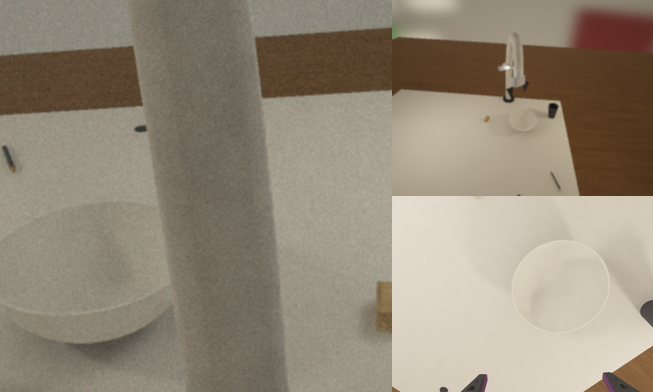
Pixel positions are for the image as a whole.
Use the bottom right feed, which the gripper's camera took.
Input: What is the depth value of the point at (650,375)?
[A] 1590 mm [B] 2543 mm
Output: A
Input: Camera-to-coin at (443,389) range?
[A] 101 mm [B] 490 mm [C] 223 mm [D] 1078 mm
Output: B
Input: Is it the point at (522,233) or the point at (407,355) that's closer to the camera?
[A] the point at (407,355) [B] the point at (522,233)
Output: B
Input: Need depth of the point at (586,219) from the camera.
[A] 608 mm [B] 339 mm
Output: B
Input: Quick one: the point at (502,222) or the point at (563,241), which is farther out from the camera?
[A] the point at (502,222) [B] the point at (563,241)
Output: A
Input: Along the viewing direction, how far away is the point at (456,347)?
[A] 445 mm [B] 256 mm
Output: A
Input: How long would a straight line from the coin at (443,389) to the point at (456,347) be?
[A] 94 mm [B] 147 mm
Output: B
